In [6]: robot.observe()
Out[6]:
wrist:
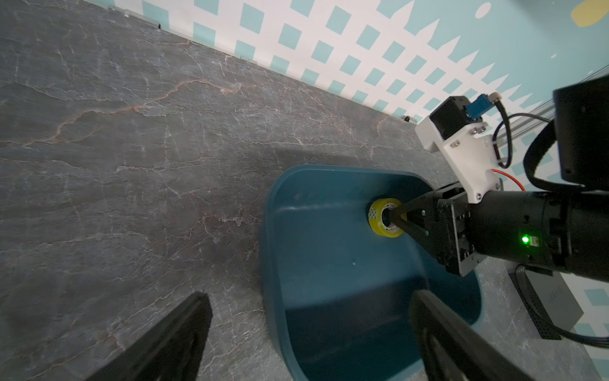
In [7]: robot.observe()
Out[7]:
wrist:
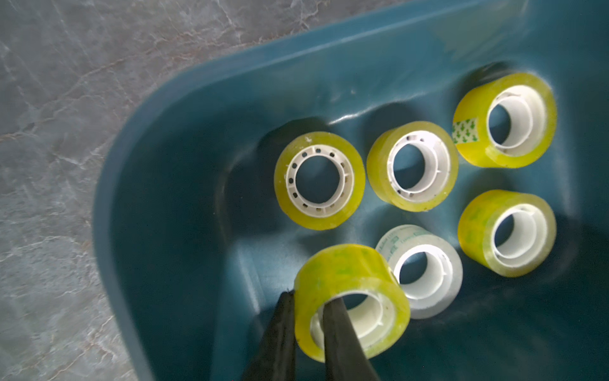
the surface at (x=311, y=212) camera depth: 0.12 metres.
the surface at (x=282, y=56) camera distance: 0.06 metres.
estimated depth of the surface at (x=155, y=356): 0.07 metres.
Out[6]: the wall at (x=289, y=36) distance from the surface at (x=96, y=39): 0.24 metres.
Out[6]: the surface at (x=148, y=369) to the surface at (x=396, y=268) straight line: 0.27 metres.
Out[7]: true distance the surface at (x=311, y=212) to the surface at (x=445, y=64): 0.11 metres.
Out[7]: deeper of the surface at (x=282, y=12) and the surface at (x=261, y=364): The surface at (x=282, y=12).
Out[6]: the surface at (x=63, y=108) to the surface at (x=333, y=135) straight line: 0.30 metres.
